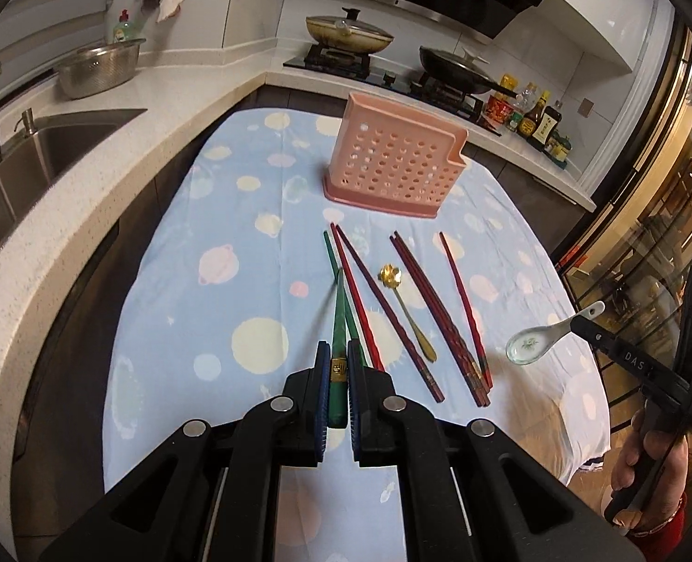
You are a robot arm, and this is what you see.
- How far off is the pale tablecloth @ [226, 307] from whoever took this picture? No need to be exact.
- approx. 25 cm
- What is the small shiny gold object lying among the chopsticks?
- It is a gold spoon with a flower-shaped end.
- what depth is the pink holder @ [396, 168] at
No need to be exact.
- approx. 35 cm
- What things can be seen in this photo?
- There are chopsticks, a gold spoon, a white spoon, a pink basket with holes, a spotted tablecloth, a sink, a metal bowl, pans on a stove, some bottles and two grippers.
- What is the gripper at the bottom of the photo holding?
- It is holding a green chopstick or similar thin green utensil between its jaws.
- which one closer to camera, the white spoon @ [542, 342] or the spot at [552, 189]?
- the white spoon @ [542, 342]
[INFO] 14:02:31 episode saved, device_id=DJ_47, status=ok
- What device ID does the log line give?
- DJ_47
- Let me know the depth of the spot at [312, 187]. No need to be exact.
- approx. 39 cm
